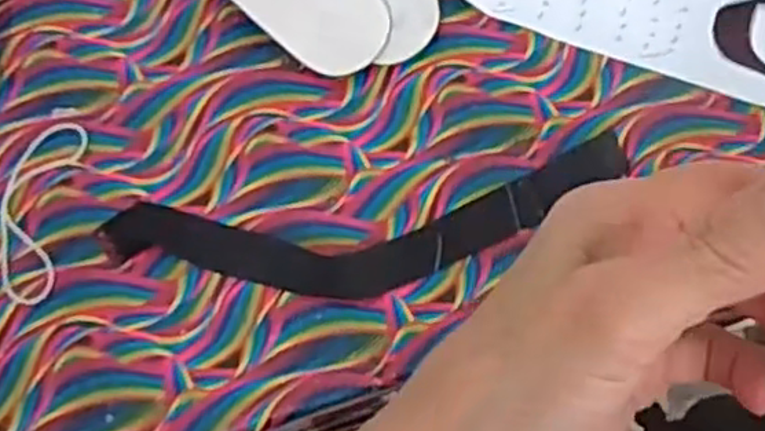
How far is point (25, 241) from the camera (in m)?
0.411
